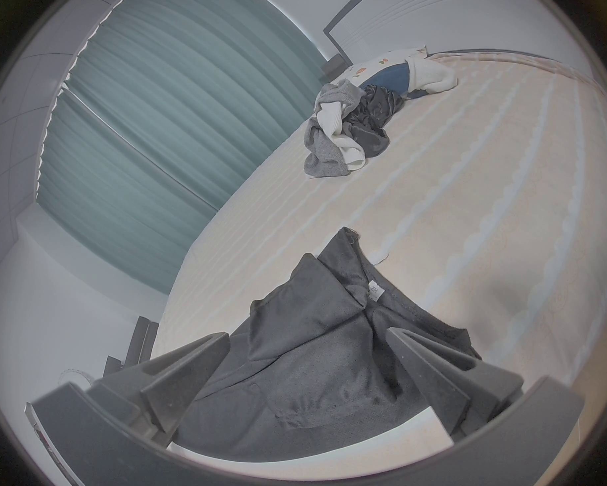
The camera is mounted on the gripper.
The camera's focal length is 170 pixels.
Next: the surface at (349, 179) or the surface at (427, 161), which is closer to the camera? -> the surface at (427, 161)
How far apart are the surface at (349, 179) and the surface at (294, 164) in real space, point to point? -> 364 mm
distance camera the surface at (212, 175) -> 1454 mm
Depth reading at the surface at (185, 281)? -> 873 mm
What distance separates the surface at (320, 239) from the surface at (212, 175)? -> 1604 mm
What's the depth to the surface at (294, 164)? -> 613 mm
If you measured from the camera, would the surface at (184, 203) or the surface at (320, 239) be closer? -> the surface at (320, 239)
